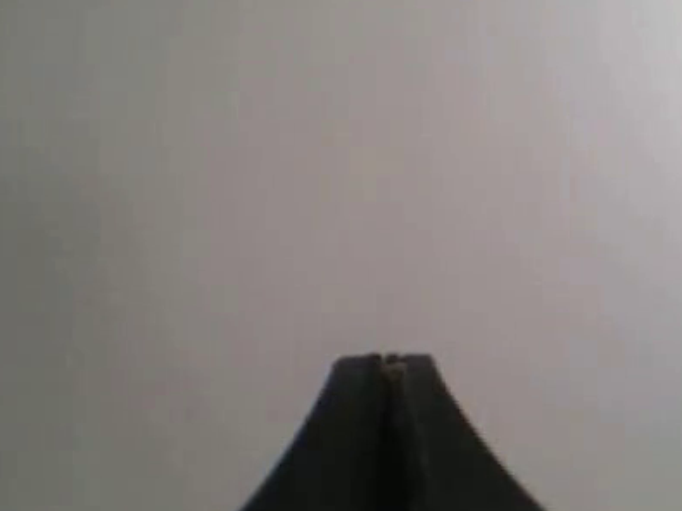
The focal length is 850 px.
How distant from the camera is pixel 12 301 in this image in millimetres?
542

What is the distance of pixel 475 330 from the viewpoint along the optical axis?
610 millimetres

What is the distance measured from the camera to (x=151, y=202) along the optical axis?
540 mm

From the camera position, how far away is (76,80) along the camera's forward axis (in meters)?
0.516

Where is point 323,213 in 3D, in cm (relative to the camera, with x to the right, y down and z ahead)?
(-1.1, -2.8, 56.1)

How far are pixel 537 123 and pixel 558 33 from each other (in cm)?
6.1

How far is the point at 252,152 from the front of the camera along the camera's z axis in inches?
21.37

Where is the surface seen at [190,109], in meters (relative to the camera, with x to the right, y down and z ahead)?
(-0.094, -0.091, 0.530)

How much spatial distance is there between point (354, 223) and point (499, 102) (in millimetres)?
127

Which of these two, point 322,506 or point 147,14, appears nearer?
point 322,506

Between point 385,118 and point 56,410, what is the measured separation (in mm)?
283

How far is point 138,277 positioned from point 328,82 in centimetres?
17.4

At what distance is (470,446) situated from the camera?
0.091m

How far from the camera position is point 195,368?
570 mm

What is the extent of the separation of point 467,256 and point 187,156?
20.2 cm

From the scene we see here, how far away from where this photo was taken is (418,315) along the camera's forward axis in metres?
0.594

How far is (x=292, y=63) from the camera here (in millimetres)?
533

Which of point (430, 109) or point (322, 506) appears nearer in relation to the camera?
point (322, 506)

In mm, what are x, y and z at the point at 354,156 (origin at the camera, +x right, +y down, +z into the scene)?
(9, -65, 555)

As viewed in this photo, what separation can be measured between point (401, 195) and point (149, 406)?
0.215 m
